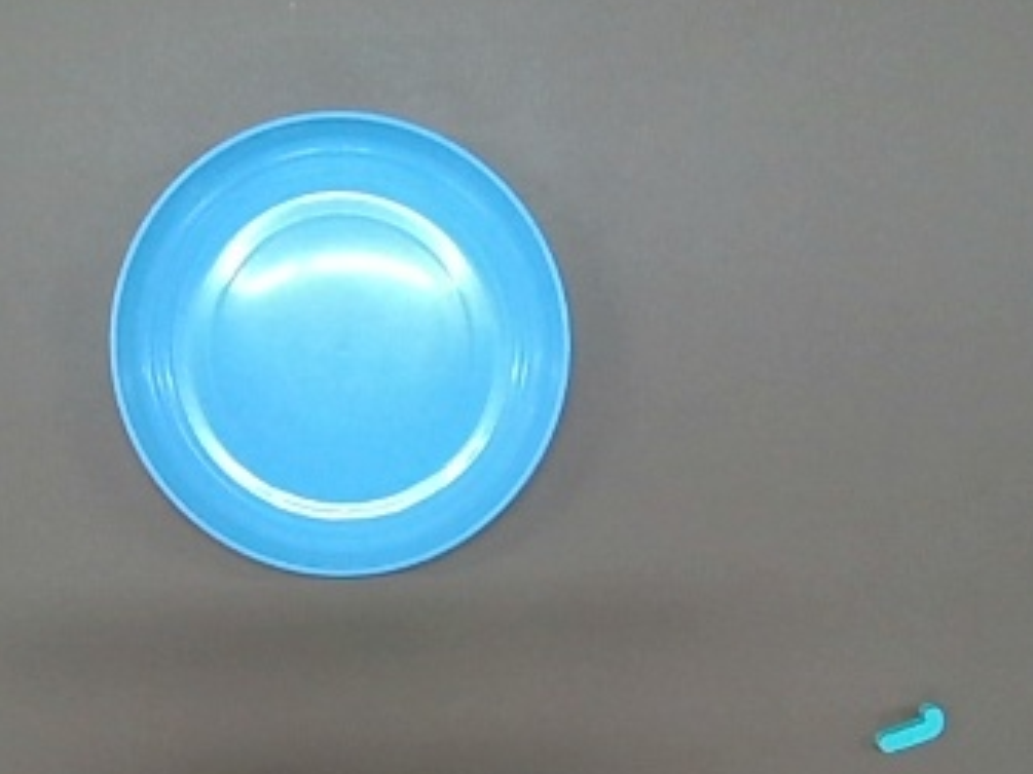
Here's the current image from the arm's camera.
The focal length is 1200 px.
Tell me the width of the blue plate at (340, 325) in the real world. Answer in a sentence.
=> To fit around the blue plate at (340, 325), the fingers should spread 196 millimeters.
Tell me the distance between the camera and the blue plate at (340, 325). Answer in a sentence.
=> Seen from the camera, the blue plate at (340, 325) lies at a depth of 529 millimeters.
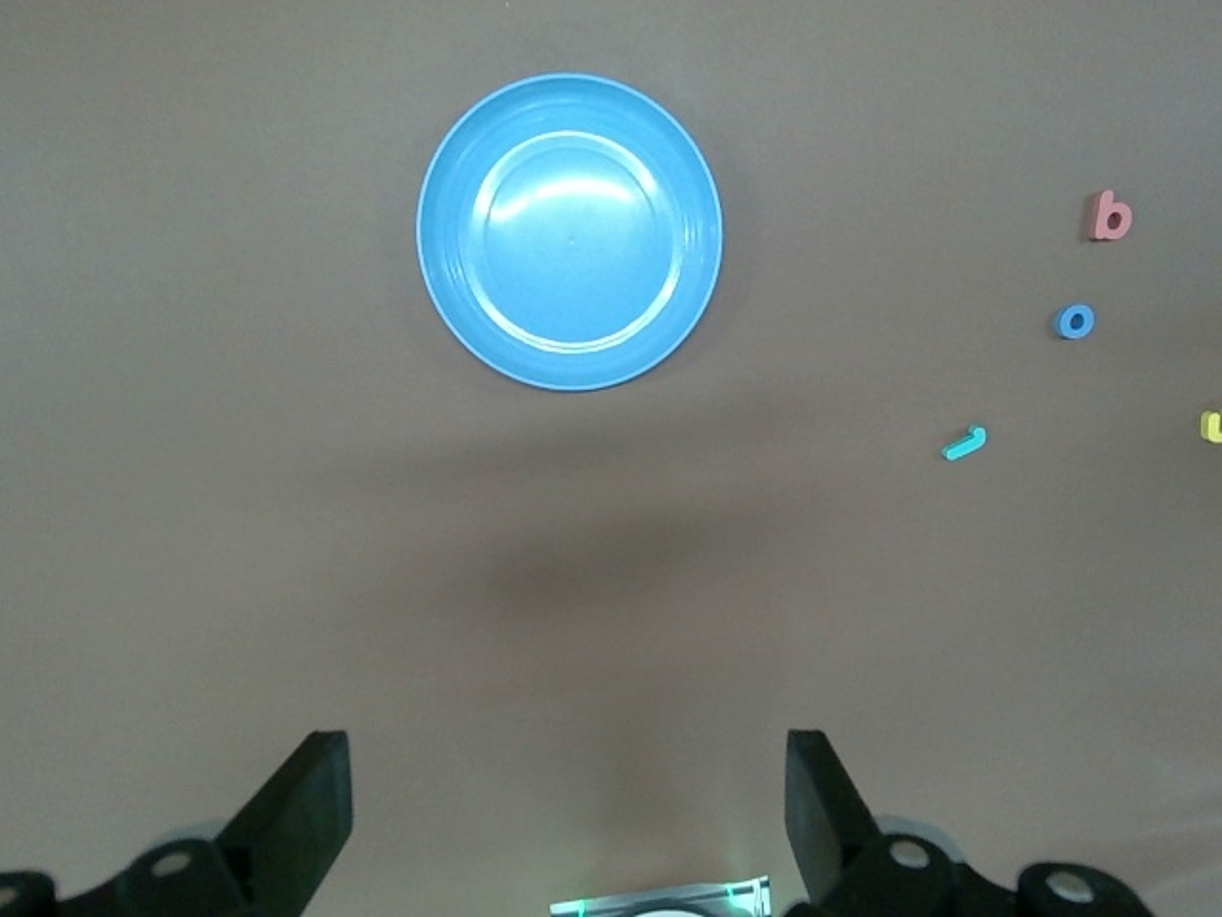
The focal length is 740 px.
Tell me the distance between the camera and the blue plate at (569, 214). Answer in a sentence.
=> Seen from the camera, the blue plate at (569, 214) lies at a depth of 491 millimeters.
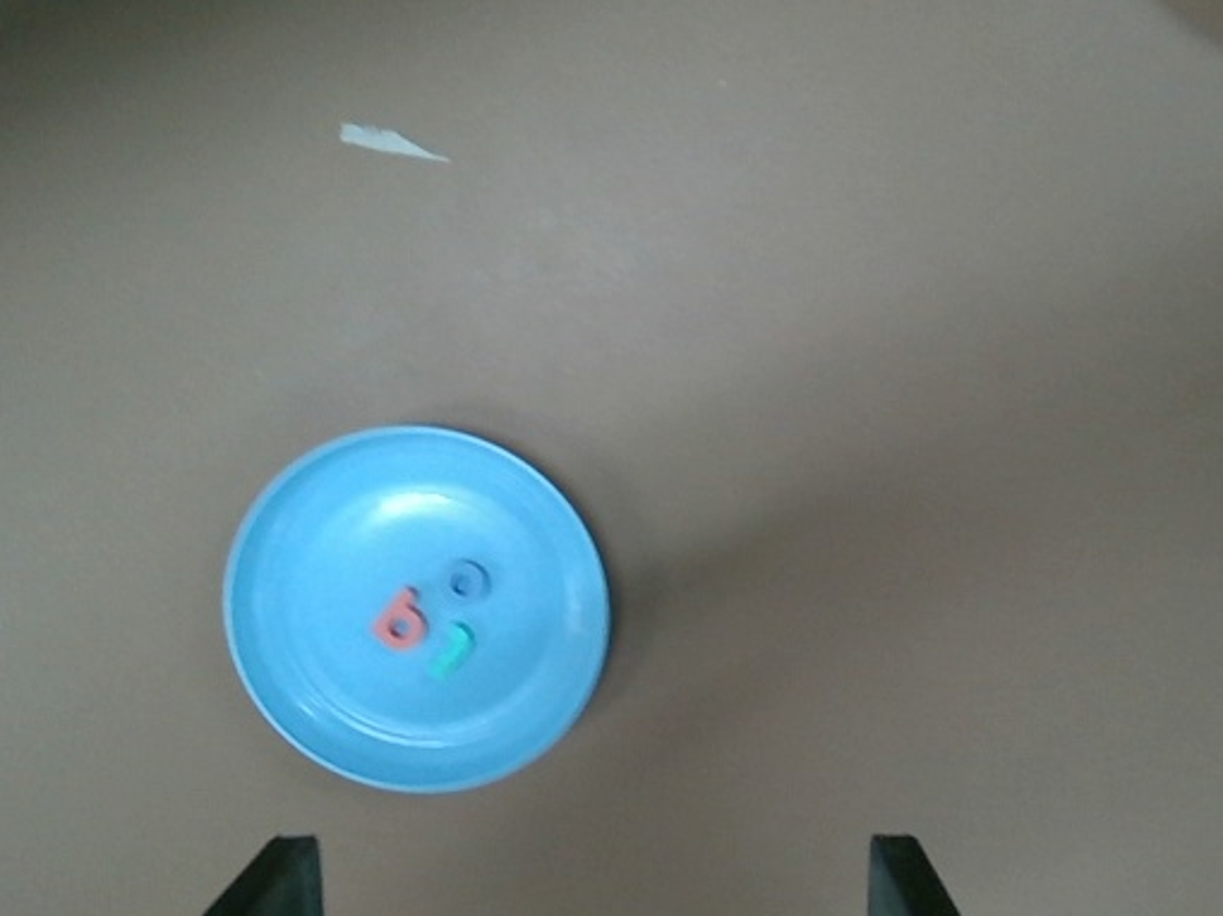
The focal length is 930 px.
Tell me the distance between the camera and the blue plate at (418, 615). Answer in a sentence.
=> Seen from the camera, the blue plate at (418, 615) lies at a depth of 499 millimeters.
